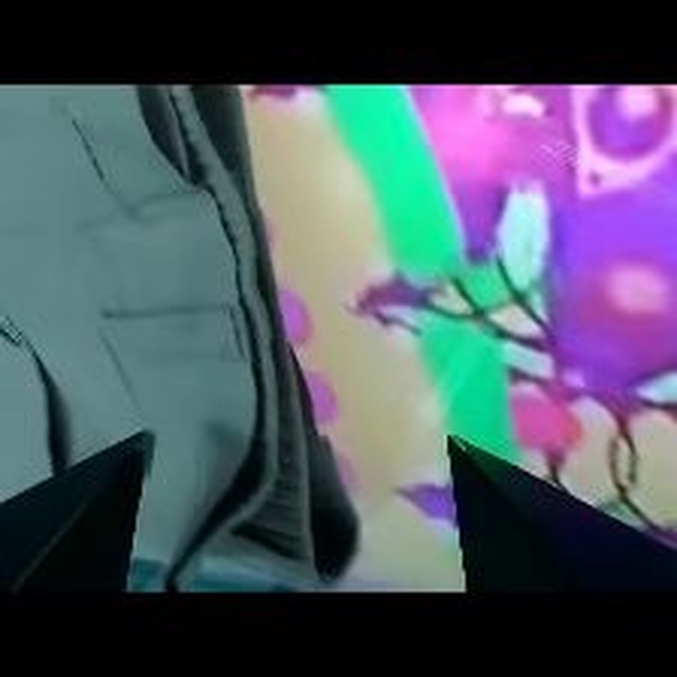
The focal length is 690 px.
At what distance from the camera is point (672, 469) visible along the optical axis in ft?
0.599

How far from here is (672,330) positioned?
0.549 feet

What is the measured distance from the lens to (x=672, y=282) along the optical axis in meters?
0.163
